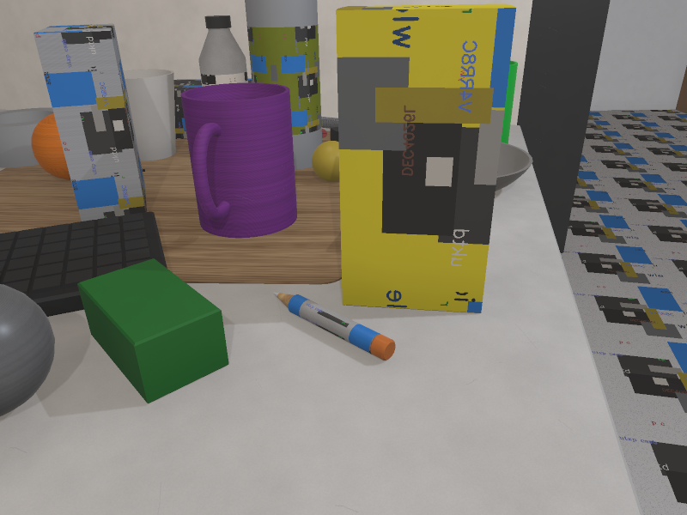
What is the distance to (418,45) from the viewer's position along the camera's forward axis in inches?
10.78

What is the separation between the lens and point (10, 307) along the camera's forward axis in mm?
246

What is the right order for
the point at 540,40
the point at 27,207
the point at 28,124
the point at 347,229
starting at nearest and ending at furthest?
the point at 347,229, the point at 27,207, the point at 28,124, the point at 540,40

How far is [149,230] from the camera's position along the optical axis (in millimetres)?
429

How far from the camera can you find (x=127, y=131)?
17.83 inches

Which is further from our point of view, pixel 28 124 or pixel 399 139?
pixel 28 124

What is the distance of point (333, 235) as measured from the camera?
0.45m

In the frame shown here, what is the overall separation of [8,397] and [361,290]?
19.7 centimetres

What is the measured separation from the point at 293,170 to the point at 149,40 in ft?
2.43

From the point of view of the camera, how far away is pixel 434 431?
0.821 feet

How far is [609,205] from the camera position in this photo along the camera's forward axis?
224.2 centimetres

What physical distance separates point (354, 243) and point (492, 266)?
124 millimetres

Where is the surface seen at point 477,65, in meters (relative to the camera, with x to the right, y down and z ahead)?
(0.069, -0.098, 0.274)

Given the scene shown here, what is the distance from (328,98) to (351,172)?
74.0 cm

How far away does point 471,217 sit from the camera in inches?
12.24

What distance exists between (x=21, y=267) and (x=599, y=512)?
0.37m

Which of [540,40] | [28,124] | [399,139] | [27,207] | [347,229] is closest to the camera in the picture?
[399,139]

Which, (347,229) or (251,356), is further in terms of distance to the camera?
(347,229)

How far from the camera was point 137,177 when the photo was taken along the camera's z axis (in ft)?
1.55

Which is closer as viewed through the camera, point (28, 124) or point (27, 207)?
point (27, 207)

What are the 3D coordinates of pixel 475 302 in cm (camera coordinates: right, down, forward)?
(8.2, 2.8, 33.6)

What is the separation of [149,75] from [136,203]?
0.888ft

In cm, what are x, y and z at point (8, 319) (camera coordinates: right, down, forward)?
(-15.1, 2.8, 24.2)
